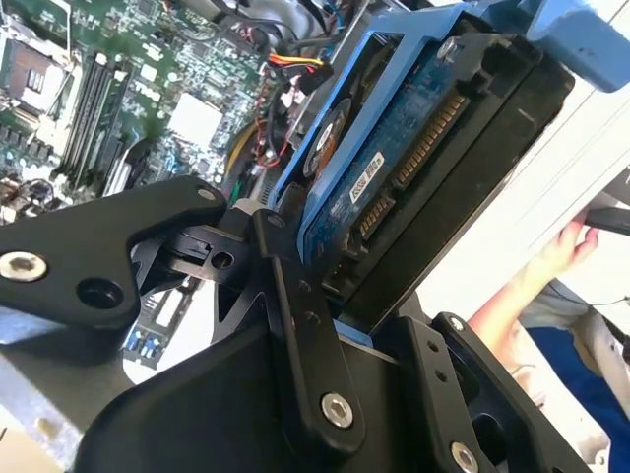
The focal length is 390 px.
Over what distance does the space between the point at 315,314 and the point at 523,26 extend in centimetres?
8.2

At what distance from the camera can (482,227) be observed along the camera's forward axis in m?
0.531

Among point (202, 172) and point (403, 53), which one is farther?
point (202, 172)

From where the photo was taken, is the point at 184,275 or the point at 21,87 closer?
the point at 184,275

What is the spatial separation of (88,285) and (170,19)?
0.402 meters

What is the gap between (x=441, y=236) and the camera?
0.098m

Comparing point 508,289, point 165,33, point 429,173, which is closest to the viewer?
point 429,173

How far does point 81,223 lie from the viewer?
0.078m

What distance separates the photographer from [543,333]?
3.279 feet

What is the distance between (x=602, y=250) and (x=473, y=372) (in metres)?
0.745

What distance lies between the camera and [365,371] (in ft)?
0.293

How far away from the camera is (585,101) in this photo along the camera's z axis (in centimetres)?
43.4

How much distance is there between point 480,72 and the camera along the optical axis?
84 millimetres

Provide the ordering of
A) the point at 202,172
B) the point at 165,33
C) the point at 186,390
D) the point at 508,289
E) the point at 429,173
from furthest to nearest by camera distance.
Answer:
the point at 508,289, the point at 202,172, the point at 165,33, the point at 429,173, the point at 186,390

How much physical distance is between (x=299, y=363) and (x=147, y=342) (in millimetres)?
402

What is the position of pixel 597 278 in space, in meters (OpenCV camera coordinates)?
(0.537, 0.083, 0.731)

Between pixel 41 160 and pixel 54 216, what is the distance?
0.470 metres

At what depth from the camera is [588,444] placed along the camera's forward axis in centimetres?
79.2

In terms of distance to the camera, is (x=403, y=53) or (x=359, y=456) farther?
(x=403, y=53)

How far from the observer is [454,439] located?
73 mm

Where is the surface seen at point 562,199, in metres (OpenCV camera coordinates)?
(0.329, -0.046, 0.511)

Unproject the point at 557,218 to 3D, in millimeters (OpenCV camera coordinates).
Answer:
(334, -22, 529)

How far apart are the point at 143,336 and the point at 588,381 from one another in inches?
39.53
